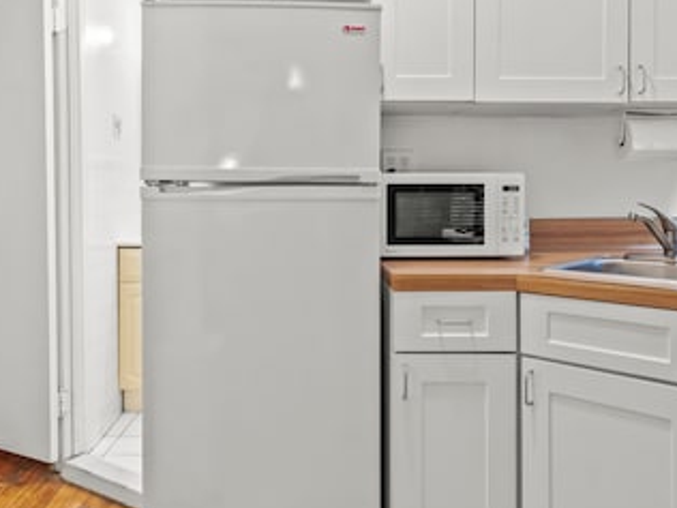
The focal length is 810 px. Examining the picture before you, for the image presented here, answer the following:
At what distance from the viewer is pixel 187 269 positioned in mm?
2065

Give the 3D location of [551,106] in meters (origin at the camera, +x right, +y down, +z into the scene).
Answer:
(0.66, -0.46, 2.52)

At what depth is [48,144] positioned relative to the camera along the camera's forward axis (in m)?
3.12

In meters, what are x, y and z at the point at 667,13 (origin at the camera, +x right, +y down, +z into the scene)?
(0.99, -0.72, 2.42)

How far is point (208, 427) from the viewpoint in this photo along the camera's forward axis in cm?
209

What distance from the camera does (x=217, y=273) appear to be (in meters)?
2.07

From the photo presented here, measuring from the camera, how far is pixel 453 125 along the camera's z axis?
2759 mm

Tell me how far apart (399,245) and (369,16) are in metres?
0.69

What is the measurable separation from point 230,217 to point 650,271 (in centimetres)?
126

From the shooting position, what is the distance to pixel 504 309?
6.77 ft

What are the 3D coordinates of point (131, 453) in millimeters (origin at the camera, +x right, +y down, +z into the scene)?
(-870, 834, 3463)

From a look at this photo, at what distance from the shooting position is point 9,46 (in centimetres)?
322

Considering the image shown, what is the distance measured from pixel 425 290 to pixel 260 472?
62cm

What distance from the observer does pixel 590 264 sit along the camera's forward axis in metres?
2.41

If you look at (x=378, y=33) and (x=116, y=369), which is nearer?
(x=378, y=33)

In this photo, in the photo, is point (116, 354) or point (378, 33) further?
point (116, 354)

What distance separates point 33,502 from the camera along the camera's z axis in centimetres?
295

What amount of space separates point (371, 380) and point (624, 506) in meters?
0.65

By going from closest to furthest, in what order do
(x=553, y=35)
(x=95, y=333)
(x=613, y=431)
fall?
(x=613, y=431), (x=553, y=35), (x=95, y=333)

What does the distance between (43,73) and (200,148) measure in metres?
1.39

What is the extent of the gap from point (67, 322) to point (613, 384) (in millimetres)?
2149

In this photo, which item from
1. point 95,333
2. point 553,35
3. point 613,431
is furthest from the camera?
point 95,333

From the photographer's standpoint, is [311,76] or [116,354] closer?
[311,76]
